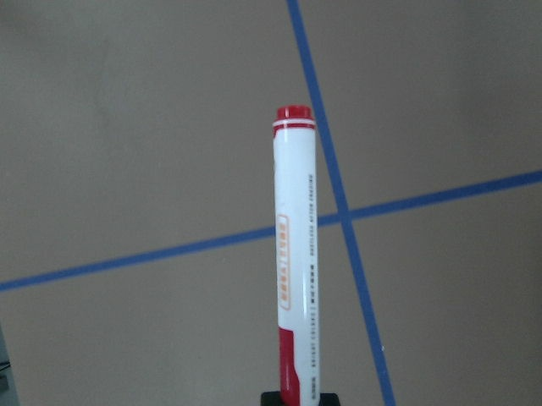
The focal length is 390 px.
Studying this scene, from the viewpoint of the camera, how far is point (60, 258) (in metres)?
0.414

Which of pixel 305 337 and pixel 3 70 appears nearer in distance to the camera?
pixel 305 337

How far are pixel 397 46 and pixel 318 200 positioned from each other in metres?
0.150

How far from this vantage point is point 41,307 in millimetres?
420

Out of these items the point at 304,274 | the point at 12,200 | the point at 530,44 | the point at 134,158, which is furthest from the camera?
the point at 12,200

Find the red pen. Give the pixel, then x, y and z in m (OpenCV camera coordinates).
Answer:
[295,255], at (0.009, 0.017, 0.135)

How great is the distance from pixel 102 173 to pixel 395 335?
32.3cm

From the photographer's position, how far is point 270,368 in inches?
14.96

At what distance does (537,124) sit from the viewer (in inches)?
12.74

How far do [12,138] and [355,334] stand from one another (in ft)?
1.317

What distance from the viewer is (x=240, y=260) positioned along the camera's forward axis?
0.378 metres

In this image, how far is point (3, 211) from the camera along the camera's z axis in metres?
0.420

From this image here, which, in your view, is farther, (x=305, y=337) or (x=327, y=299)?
(x=327, y=299)

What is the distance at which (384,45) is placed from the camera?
342 millimetres

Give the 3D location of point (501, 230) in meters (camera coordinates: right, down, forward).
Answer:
(0.196, 0.022, 0.333)

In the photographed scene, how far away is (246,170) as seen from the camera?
14.59 inches

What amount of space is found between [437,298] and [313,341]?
0.250 metres

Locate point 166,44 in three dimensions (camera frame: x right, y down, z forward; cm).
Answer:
(-10.0, -15.4, 37.6)
